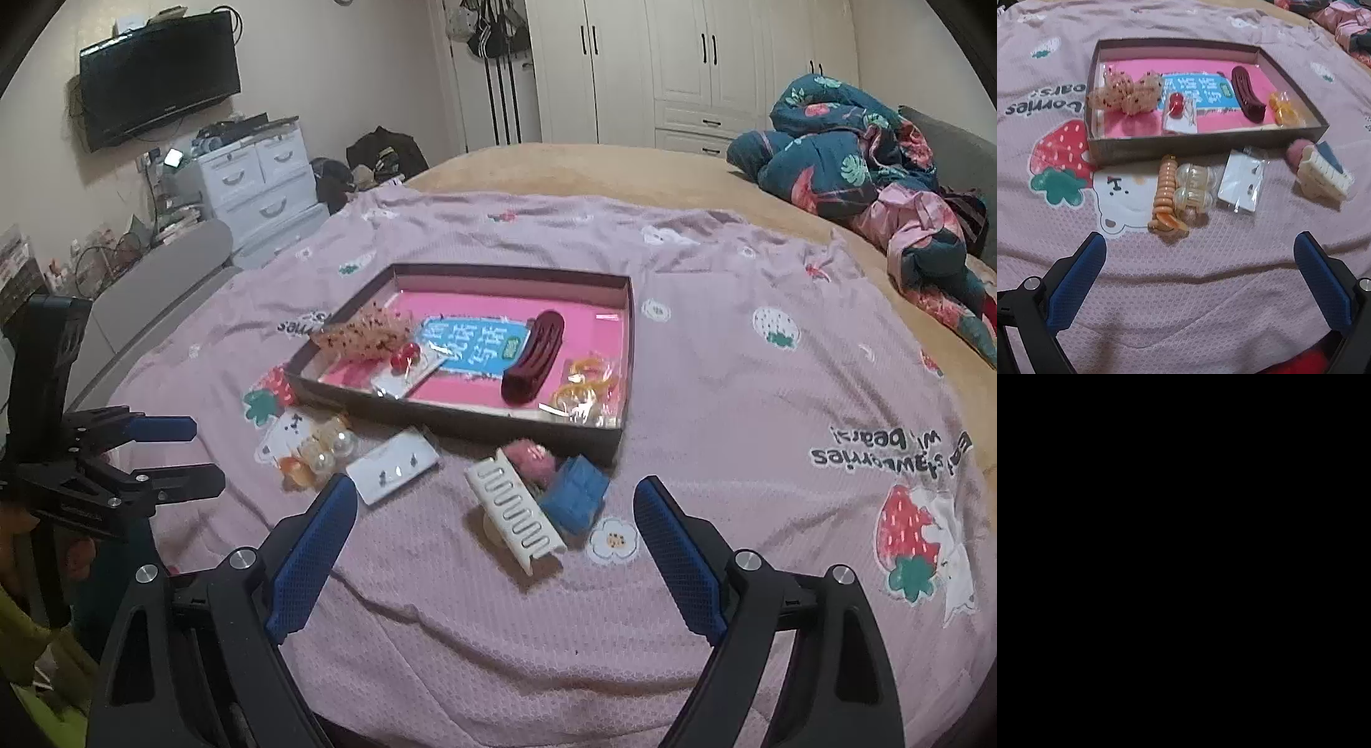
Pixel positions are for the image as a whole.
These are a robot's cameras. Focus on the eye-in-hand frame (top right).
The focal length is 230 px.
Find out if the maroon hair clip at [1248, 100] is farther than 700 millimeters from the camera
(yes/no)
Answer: no
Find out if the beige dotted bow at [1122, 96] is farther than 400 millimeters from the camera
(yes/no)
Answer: no
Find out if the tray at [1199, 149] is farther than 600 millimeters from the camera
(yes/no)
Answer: no
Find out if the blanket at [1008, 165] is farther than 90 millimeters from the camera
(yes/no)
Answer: yes
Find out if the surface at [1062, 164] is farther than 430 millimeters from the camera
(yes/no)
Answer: no
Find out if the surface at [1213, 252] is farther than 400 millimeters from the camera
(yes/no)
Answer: no
